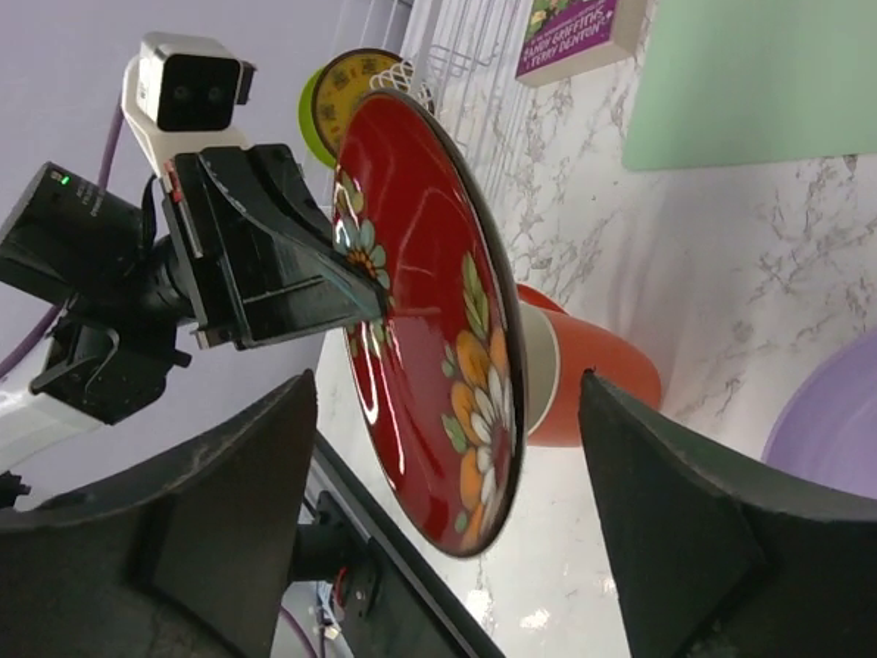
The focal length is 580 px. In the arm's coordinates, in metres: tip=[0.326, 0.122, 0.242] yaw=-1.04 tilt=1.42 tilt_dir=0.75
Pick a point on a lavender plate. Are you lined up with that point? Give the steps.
Lavender plate: at (851, 433)
Going straight down, the gripper lands at: (506, 397)
Error right in the picture ≈ 0.007 m
Error up in the picture ≈ 0.012 m (measured parallel to the ground, though from here the point appears below the landing spot)
Picture right, in the arm's axes = (cos(yaw), sin(yaw)) = (cos(-1.04), sin(-1.04)) = (0.506, -0.862)
Picture up, in the arm's axes = (-sin(yaw), cos(yaw)) = (0.862, 0.506)
Move = error right * picture right + error up * picture up = 0.007 * (0.506, -0.862) + 0.012 * (0.862, 0.506) = (0.014, 0.000) m
Target = tip + move = (0.326, 0.122) + (0.014, 0.000) = (0.340, 0.122) m
Distance to move = sqrt(0.014^2 + 0.000^2) = 0.014 m
Lined up (within 0.02 m)? 0.014 < 0.02, so yes
